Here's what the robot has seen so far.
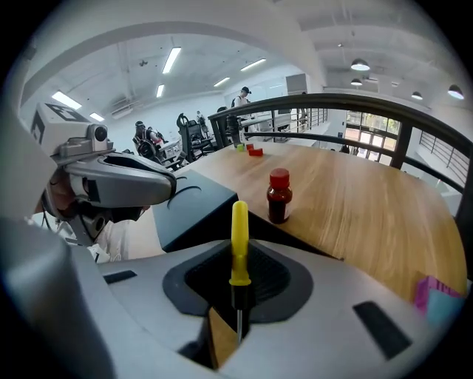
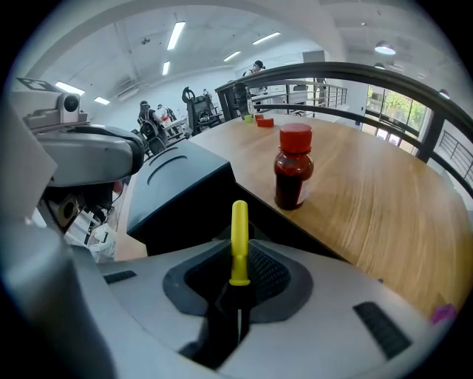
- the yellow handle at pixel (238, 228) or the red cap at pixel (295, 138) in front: The red cap
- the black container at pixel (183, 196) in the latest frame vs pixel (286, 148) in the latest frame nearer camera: Pixel (286, 148) in the latest frame
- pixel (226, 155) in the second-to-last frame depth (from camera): 24.3 inches
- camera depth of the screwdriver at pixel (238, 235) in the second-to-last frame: 4.4 inches
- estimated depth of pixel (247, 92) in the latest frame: 18.3 inches
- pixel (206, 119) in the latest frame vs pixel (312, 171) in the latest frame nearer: Pixel (312, 171) in the latest frame
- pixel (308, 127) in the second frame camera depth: 3.3 inches
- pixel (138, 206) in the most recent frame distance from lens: 4.5 inches
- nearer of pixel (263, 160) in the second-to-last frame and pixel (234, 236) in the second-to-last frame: Pixel (234, 236) in the second-to-last frame
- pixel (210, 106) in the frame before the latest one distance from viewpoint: 218.2 inches
